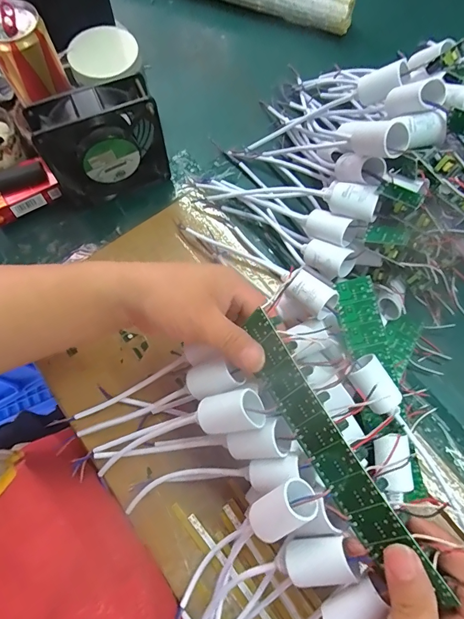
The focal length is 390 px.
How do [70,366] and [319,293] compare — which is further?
[70,366]

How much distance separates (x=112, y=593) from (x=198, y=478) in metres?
0.11

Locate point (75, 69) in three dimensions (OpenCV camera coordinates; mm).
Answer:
(-178, -272, 446)

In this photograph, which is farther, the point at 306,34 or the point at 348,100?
the point at 306,34

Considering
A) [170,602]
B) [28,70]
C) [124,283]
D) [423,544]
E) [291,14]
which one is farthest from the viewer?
[291,14]

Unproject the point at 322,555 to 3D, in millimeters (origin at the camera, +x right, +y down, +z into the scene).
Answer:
(60, 164, 262)

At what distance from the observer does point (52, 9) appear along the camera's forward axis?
17.95 inches

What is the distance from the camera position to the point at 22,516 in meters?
0.26

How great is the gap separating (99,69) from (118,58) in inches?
1.04

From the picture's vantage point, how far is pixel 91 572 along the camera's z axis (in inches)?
10.45

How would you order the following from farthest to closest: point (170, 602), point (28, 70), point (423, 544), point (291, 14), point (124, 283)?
1. point (291, 14)
2. point (28, 70)
3. point (170, 602)
4. point (124, 283)
5. point (423, 544)

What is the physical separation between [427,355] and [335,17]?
0.46 meters

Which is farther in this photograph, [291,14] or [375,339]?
[291,14]

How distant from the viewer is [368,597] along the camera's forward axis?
0.825 feet

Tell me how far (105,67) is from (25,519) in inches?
17.54

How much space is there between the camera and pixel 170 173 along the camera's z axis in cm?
47.6

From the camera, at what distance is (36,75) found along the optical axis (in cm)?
40.4

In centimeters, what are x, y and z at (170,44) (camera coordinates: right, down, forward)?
(-8.7, -37.6, 55.7)

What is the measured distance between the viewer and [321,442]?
10.11 inches

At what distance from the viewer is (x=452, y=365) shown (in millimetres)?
401

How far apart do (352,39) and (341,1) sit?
0.306 ft

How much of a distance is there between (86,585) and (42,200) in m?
0.38

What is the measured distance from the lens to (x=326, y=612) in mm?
262
